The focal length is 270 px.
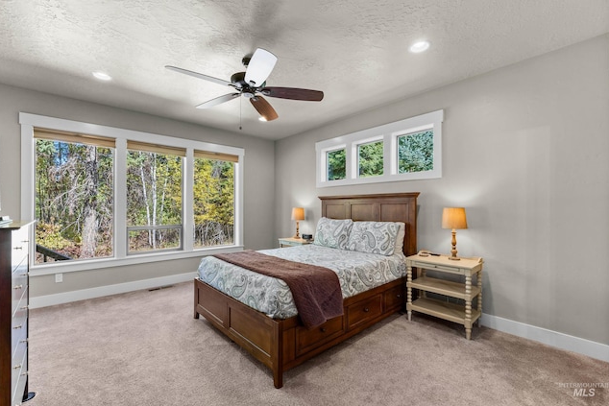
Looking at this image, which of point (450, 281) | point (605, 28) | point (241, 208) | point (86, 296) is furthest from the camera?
point (241, 208)

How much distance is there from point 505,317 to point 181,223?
4.83m

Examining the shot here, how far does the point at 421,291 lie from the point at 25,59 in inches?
201

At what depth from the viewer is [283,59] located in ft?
8.99

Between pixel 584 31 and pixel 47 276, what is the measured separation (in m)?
6.44

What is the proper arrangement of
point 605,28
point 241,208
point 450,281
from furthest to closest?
point 241,208, point 450,281, point 605,28

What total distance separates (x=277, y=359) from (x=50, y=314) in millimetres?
3156

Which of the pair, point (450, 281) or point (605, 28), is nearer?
point (605, 28)

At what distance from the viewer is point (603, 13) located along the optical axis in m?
2.09

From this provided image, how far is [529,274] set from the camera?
2712mm

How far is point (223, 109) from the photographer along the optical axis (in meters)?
4.08

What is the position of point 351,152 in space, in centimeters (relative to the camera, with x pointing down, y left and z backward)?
(-85, -78, -446)

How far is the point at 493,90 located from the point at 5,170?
19.2 ft

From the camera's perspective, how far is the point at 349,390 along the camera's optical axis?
1917mm

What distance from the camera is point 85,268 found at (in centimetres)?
377

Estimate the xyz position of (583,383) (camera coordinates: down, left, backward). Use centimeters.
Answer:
(136, -209, -200)

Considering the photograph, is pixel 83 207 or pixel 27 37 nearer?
pixel 27 37

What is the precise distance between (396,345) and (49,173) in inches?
192

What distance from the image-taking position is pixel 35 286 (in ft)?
11.3

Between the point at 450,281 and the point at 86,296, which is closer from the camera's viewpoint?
the point at 450,281

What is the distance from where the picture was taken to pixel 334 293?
94.9 inches

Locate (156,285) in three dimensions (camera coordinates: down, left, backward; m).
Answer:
(1.35, 2.42, -4.34)

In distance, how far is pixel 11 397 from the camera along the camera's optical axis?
1.31 meters
